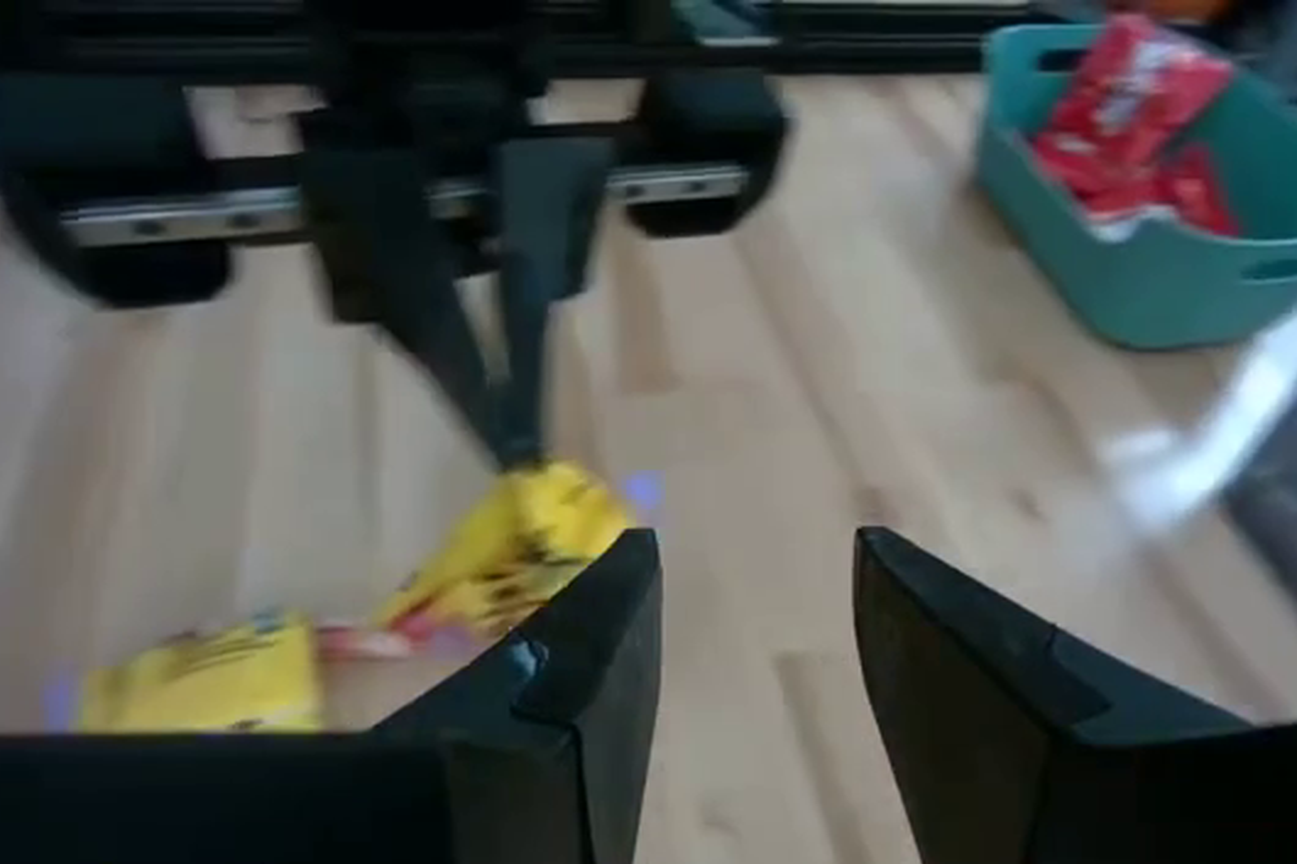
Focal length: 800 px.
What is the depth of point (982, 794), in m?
0.072
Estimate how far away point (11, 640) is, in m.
0.254
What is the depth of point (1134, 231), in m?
0.356
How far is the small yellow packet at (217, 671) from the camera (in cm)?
23.9
